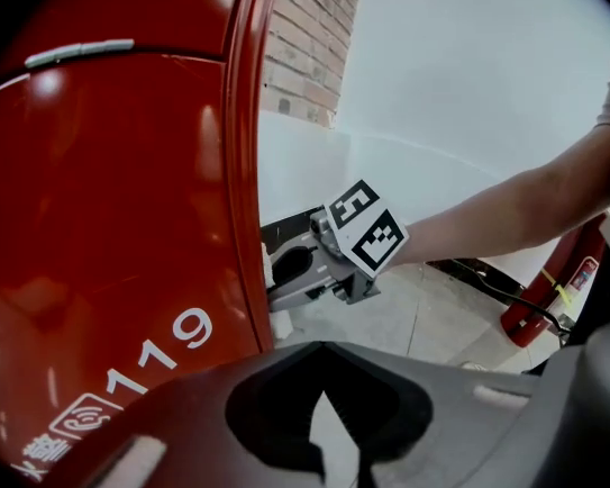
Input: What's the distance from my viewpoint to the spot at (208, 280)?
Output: 3.8 inches
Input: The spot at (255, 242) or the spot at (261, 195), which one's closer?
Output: The spot at (255, 242)
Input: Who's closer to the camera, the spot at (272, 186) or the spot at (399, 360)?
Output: The spot at (399, 360)
